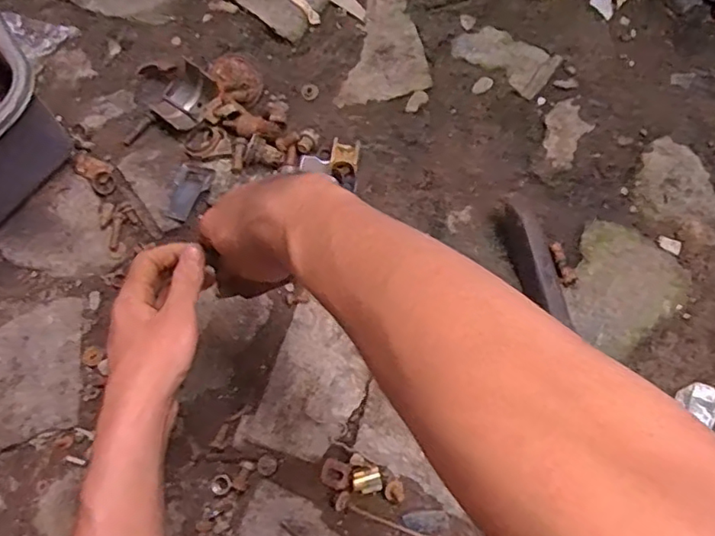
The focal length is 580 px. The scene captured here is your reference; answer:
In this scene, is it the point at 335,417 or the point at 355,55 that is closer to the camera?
the point at 335,417

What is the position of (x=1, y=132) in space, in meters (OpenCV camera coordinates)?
(-0.285, -0.109, 0.468)

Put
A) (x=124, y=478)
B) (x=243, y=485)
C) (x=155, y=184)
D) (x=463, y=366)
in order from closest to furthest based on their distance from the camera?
(x=463, y=366), (x=124, y=478), (x=243, y=485), (x=155, y=184)

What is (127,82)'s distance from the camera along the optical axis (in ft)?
2.025

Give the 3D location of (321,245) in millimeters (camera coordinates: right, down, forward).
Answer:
(-16, -11, 265)

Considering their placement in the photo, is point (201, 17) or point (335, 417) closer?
point (335, 417)

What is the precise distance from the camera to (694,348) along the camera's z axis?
53.0cm

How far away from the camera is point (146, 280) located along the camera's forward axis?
42.2 centimetres

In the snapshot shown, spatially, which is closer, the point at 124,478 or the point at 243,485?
the point at 124,478

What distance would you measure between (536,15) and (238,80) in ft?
1.071

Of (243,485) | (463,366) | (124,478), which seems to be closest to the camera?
(463,366)

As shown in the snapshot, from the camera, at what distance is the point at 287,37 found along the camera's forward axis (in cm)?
62.5

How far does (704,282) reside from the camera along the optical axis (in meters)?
0.547

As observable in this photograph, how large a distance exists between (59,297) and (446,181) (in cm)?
39.0

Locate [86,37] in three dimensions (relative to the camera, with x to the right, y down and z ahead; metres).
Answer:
(-0.295, -0.251, 0.634)

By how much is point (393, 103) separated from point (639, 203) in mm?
265

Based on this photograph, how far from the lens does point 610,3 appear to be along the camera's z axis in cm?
63.8

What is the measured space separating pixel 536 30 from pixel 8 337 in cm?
61.1

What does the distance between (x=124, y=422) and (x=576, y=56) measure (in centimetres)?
55.4

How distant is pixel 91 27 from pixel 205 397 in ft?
1.379

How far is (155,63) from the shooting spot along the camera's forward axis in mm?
625

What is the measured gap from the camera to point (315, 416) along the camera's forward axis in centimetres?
51.9

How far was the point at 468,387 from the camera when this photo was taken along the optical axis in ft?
0.549
